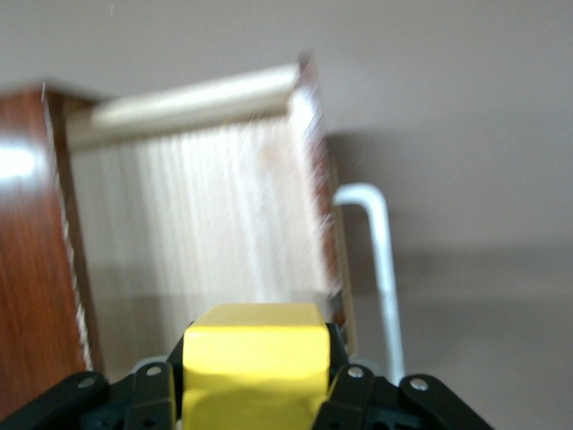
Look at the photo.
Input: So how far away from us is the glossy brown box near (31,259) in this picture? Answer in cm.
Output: around 25.4 cm
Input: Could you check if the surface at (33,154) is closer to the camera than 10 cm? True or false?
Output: false
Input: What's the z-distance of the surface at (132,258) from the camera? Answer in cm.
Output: around 31.0 cm
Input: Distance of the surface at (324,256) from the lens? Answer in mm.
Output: around 218 mm
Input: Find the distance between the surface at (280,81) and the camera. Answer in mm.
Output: around 236 mm
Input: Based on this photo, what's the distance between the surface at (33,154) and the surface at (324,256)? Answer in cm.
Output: around 21.8 cm
